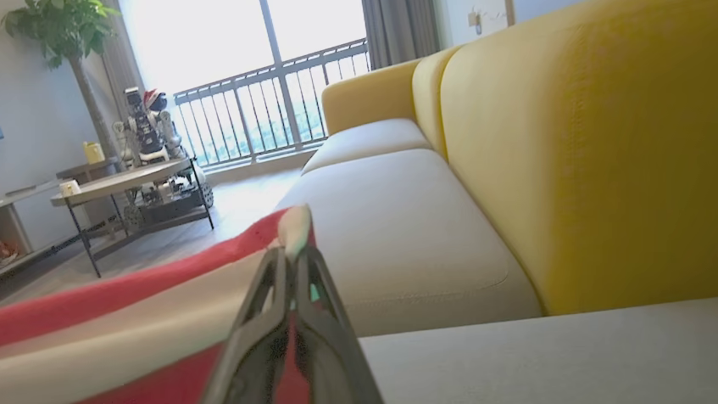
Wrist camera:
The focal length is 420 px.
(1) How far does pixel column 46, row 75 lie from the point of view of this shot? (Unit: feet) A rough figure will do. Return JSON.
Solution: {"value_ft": 8}
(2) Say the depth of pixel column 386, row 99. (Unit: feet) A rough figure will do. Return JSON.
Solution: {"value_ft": 8}
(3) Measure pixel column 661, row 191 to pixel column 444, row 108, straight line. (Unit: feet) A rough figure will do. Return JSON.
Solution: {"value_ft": 3}
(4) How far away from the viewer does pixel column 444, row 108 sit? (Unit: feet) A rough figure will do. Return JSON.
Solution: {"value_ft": 5}
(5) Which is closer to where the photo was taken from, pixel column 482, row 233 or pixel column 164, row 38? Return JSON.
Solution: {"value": "pixel column 482, row 233"}
